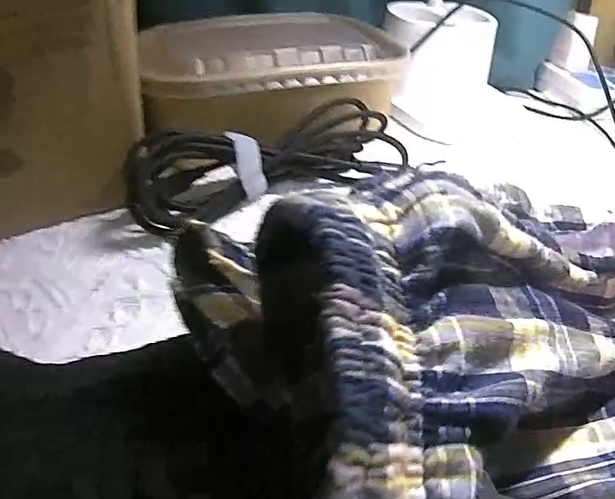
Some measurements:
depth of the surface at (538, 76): 42.0 cm.
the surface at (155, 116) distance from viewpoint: 26.4 cm.
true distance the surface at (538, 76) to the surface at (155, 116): 33.1 cm.
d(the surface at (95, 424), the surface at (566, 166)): 31.8 cm.
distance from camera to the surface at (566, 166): 32.5 cm.
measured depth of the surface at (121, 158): 24.4 cm.
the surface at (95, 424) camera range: 14.2 cm.
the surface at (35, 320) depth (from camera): 19.8 cm.
